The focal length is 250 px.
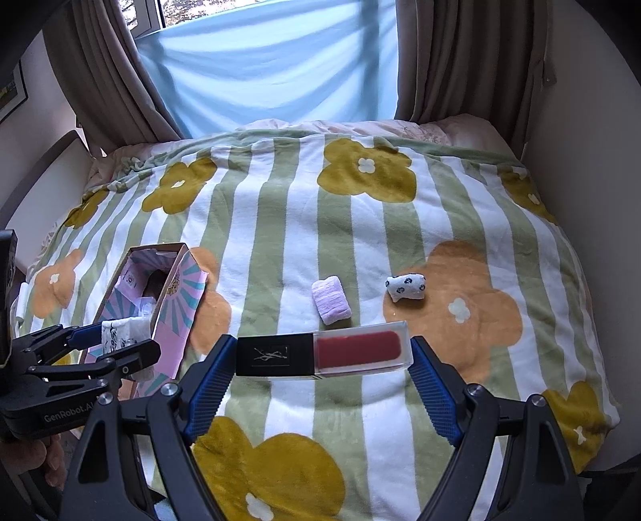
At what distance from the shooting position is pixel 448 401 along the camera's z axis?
6.7cm

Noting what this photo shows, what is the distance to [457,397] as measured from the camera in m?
0.066

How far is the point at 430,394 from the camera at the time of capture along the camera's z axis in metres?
0.081

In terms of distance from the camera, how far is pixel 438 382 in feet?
0.250

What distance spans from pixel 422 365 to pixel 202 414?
0.293 feet

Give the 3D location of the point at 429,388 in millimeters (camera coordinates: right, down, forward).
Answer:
(48, 49, 82)

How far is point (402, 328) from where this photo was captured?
3.94 inches

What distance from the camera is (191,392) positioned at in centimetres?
7.2

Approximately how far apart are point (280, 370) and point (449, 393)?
0.070 meters

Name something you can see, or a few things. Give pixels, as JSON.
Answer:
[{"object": "pale blue sheet", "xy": [273, 68]}, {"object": "rectangular lip-gloss tube", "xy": [325, 353]}]

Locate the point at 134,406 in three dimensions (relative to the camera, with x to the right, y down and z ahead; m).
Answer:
(-0.067, 0.053, 0.064)

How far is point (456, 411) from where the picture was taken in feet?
0.202

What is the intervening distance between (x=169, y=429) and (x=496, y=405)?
10.6 cm

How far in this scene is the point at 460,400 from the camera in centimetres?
6.4
